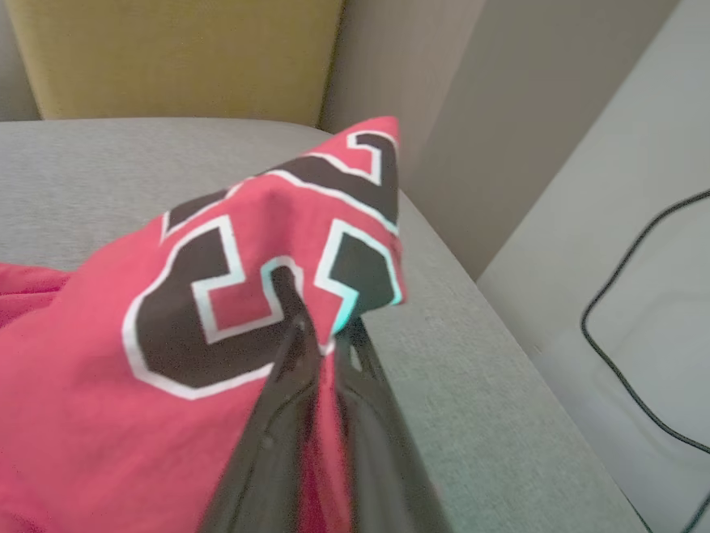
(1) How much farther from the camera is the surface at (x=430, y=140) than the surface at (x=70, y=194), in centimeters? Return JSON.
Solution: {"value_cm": 16.0}
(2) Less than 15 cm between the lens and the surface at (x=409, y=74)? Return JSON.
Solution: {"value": false}
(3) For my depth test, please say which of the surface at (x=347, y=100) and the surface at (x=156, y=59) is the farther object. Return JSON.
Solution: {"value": "surface at (x=347, y=100)"}
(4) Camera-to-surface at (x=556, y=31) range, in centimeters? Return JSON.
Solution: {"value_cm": 35.0}
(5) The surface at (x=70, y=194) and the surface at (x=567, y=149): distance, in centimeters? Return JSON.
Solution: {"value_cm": 50.4}
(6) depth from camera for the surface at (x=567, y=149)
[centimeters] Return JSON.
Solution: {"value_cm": 49.2}
